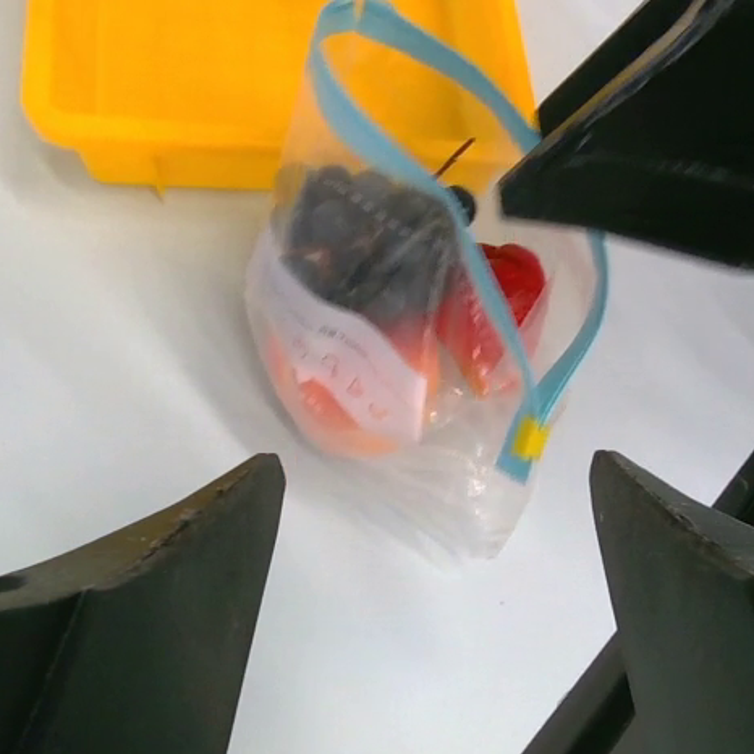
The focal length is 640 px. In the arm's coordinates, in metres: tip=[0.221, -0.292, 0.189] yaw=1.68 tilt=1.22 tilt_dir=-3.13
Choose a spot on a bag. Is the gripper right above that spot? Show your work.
Bag: pixel (424, 324)
Where the gripper would land: (344, 529)
Offset right in the image: about 0.012 m
Offset up in the image: about 0.059 m
Image right, in the arm's axes = (cos(yaw), sin(yaw)) = (cos(1.68), sin(1.68)) = (-0.109, 0.994)
Image up, in the arm's axes = (-sin(yaw), cos(yaw)) = (-0.994, -0.109)
Move = offset right * image right + offset up * image up = 0.012 * (-0.109, 0.994) + 0.059 * (-0.994, -0.109) = (-0.060, 0.005) m
Target = tip + move = (0.221, -0.292) + (-0.060, 0.005) = (0.161, -0.287) m
Length of the move = sqrt((-0.060)^2 + 0.005^2) = 0.060 m
Lined up (within 0.02 m)? 0.060 >= 0.02, so no
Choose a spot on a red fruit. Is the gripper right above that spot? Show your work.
Red fruit: pixel (466, 332)
Where the gripper would land: (344, 529)
Offset right in the image: about 0.026 m
Offset up in the image: about 0.057 m
Image right, in the arm's axes = (cos(yaw), sin(yaw)) = (cos(1.68), sin(1.68)) = (-0.109, 0.994)
Image up, in the arm's axes = (-sin(yaw), cos(yaw)) = (-0.994, -0.109)
Move = offset right * image right + offset up * image up = 0.026 * (-0.109, 0.994) + 0.057 * (-0.994, -0.109) = (-0.059, 0.020) m
Target = tip + move = (0.221, -0.292) + (-0.059, 0.020) = (0.162, -0.272) m
Length of the move = sqrt((-0.059)^2 + 0.020^2) = 0.062 m
Lined up (within 0.02 m)? 0.062 >= 0.02, so no
